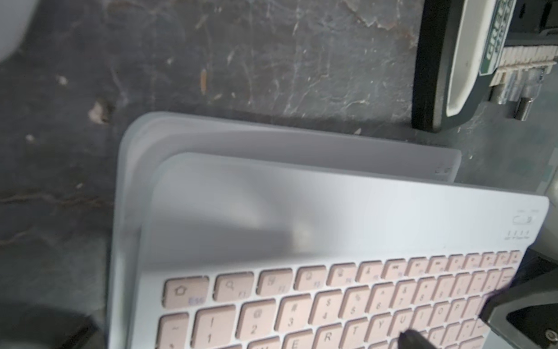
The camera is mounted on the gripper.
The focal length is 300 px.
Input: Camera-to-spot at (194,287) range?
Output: 3.6 in.
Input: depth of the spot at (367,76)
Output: 5.7 in.
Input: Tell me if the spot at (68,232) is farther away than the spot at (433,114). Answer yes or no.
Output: No.
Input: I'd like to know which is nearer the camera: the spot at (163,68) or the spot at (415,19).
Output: The spot at (163,68).
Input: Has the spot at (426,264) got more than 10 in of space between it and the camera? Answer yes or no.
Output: No.
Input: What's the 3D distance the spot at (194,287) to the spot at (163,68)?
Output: 2.4 in.
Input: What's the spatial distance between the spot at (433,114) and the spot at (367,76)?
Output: 2.2 in.
